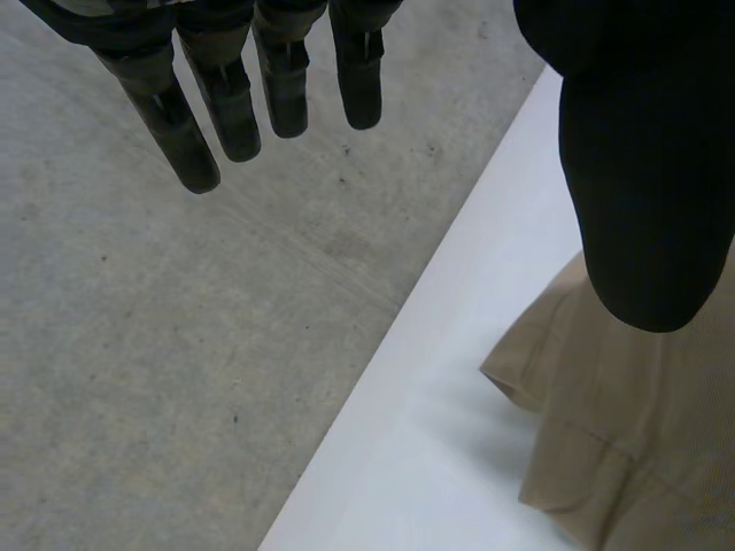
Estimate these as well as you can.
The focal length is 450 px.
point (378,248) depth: 0.578 meters
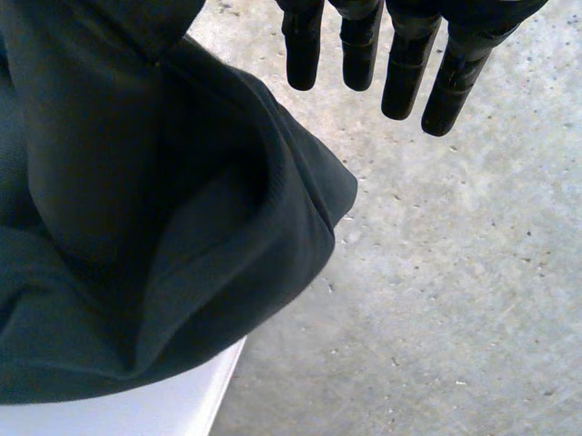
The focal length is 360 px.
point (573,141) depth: 0.456 meters
